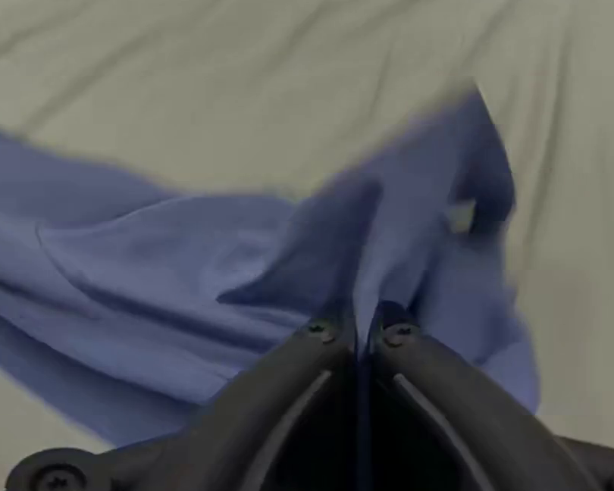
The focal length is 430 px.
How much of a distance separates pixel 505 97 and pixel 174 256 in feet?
0.87

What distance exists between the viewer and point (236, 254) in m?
0.22

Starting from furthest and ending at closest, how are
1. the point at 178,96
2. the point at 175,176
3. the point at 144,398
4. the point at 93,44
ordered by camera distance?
the point at 93,44 → the point at 178,96 → the point at 175,176 → the point at 144,398

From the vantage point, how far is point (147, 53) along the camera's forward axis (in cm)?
35.4

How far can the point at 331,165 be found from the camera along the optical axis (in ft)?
0.92

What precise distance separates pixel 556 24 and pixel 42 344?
1.642ft

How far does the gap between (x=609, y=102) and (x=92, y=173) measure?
0.41 m

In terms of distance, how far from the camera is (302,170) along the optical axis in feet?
0.92

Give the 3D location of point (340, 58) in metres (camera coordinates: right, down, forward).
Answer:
(0.026, -0.153, 0.332)

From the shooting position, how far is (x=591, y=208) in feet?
0.81

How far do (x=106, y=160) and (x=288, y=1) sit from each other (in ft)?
0.79

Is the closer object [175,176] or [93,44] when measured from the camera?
[175,176]

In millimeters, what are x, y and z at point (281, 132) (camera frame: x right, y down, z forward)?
(-19, -79, 296)

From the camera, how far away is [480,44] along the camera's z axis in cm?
33.1

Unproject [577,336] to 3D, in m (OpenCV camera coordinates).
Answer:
(0.146, 0.060, 0.210)

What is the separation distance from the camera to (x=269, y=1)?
1.260 ft

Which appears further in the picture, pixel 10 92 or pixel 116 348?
pixel 10 92

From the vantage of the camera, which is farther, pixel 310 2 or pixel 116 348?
pixel 310 2

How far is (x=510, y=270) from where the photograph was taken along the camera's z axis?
23.4cm

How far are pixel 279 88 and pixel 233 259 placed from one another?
16.4cm

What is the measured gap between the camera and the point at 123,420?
0.20m

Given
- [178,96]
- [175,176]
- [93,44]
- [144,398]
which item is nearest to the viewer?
[144,398]

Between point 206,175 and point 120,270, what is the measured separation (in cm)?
9.2
